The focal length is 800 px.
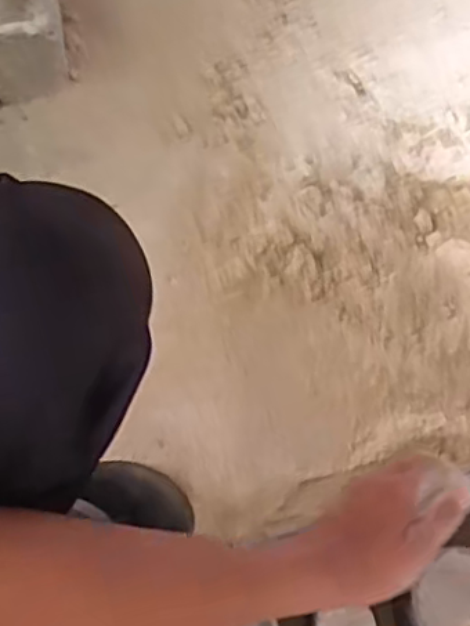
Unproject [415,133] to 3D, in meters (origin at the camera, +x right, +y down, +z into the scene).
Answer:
(0.197, -0.196, 0.857)

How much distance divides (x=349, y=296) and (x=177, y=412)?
0.214 metres

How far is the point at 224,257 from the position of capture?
0.849 m

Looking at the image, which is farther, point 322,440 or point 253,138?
point 253,138

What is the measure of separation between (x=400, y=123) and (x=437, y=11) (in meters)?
0.133

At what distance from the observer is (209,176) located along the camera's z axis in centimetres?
91.2

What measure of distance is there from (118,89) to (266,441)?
1.499 feet

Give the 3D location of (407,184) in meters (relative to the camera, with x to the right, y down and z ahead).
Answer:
(0.190, -0.142, 0.867)

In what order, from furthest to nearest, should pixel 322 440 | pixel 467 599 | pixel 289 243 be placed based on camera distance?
pixel 289 243 → pixel 322 440 → pixel 467 599

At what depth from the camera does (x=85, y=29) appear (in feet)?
3.265

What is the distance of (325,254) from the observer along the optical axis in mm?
855

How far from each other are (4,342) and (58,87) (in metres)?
0.710

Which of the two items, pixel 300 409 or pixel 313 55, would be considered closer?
pixel 300 409

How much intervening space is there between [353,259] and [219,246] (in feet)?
0.474

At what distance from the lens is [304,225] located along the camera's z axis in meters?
0.852

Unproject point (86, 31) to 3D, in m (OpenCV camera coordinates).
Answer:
(-0.186, -0.355, 0.996)

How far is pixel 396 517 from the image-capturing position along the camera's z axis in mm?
498

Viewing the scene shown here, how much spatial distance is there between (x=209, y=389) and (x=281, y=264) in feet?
0.516

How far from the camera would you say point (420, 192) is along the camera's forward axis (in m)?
0.877

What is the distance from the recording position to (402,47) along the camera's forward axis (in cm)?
85.2

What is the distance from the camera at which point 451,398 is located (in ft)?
2.586

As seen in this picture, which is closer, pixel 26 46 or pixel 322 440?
pixel 322 440

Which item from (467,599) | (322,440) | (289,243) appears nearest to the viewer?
(467,599)
